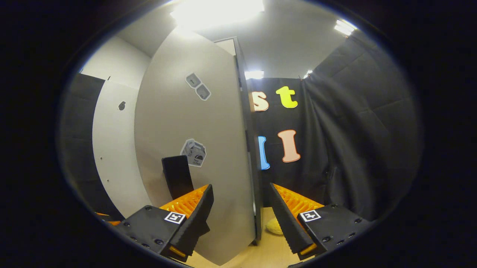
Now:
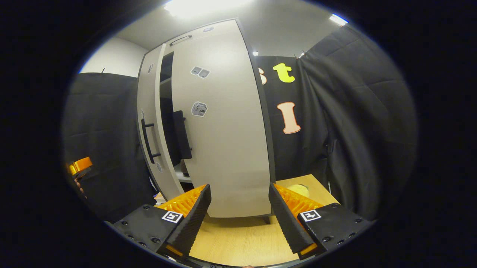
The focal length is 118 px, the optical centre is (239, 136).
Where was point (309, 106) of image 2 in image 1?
[310, 133]
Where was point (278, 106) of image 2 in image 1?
[279, 134]
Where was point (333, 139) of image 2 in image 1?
[333, 167]
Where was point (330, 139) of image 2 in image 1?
[330, 166]
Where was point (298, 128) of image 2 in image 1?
[298, 156]
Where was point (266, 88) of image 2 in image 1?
[267, 114]
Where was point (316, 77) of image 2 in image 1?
[319, 101]
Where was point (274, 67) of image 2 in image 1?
[277, 91]
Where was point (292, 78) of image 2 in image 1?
[295, 103]
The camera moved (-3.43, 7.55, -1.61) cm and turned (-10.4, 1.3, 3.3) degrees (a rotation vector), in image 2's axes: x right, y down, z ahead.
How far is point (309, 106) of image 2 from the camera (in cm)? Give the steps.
Match in image 1: (310, 133)
Lens distortion: too large to triangulate
Estimated depth ≈ 91.0 cm
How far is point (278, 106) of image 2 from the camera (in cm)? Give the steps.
Match in image 1: (279, 134)
Lens distortion: too large to triangulate
Estimated depth ≈ 92.6 cm
